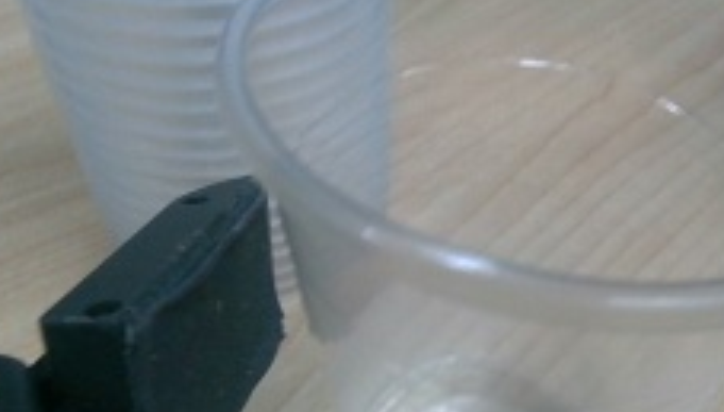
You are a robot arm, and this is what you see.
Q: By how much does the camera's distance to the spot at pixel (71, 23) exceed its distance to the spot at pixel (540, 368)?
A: roughly 5.2cm
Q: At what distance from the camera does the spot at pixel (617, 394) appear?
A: roughly 6.5cm
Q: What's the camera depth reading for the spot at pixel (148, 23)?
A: roughly 11.4cm
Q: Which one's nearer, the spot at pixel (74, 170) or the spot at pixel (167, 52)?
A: the spot at pixel (167, 52)
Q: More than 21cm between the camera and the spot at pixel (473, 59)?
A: no
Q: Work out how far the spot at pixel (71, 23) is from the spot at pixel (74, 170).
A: roughly 9.7cm
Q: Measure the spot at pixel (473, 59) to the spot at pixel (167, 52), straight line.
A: roughly 5.0cm
